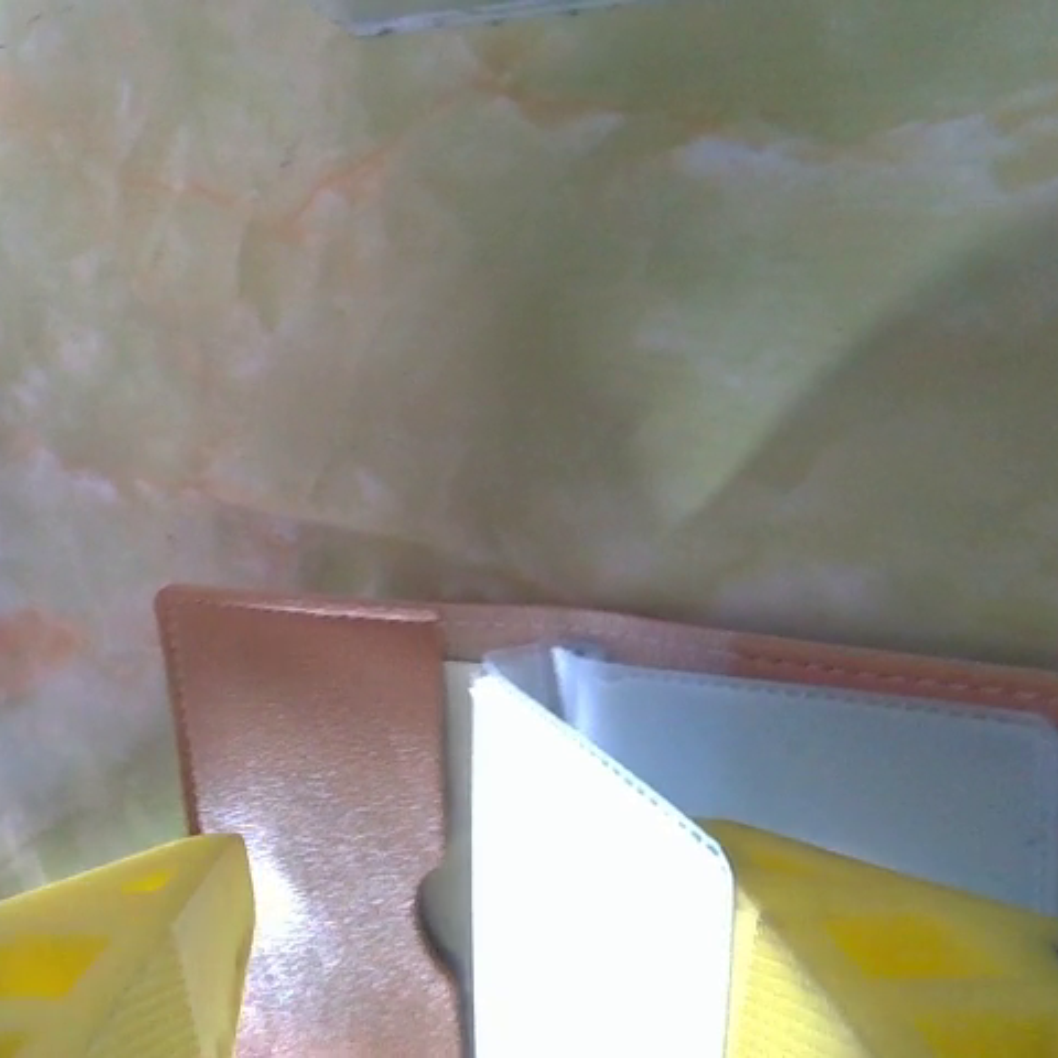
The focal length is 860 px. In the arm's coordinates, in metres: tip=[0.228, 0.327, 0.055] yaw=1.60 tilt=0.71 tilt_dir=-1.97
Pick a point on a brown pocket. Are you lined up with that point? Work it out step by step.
Brown pocket: pixel (318, 816)
Spot straight below the gripper: (559, 796)
Gap right in the picture ≈ -0.054 m
Gap up in the picture ≈ -0.022 m
Picture right, in the arm's axes = (cos(yaw), sin(yaw)) = (cos(1.60), sin(1.60)) = (-0.029, 1.000)
Picture up, in the arm's axes = (-sin(yaw), cos(yaw)) = (-1.000, -0.029)
Move = gap right × picture right + gap up × picture up = -0.054 × (-0.029, 1.000) + (-0.022) × (-1.000, -0.029) = (0.024, -0.053) m
Goal = tip + move = (0.228, 0.327) + (0.024, -0.053) = (0.252, 0.274) m
Distance to move = √(0.024² + (-0.053)²) = 0.058 m
Lined up (within 0.02 m)? 0.058 ≥ 0.02, so no
